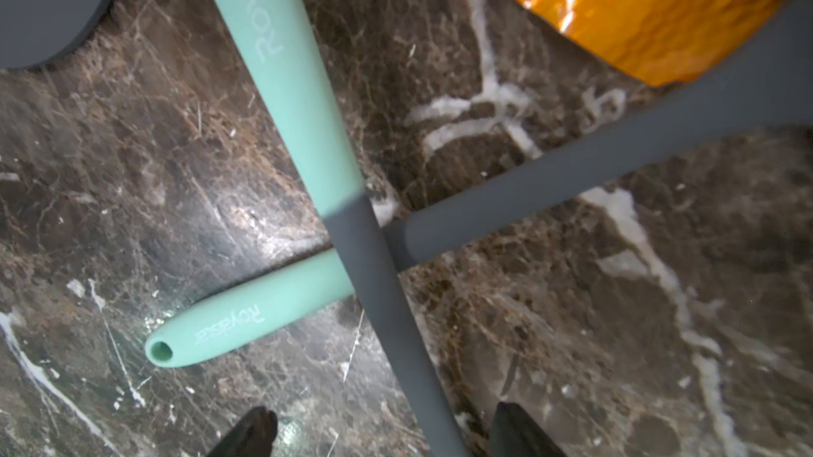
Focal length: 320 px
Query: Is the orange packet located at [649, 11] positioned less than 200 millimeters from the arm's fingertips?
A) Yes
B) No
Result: A
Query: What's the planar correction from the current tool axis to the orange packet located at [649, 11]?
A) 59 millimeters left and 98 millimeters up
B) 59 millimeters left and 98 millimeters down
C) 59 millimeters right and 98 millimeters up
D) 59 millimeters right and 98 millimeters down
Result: C
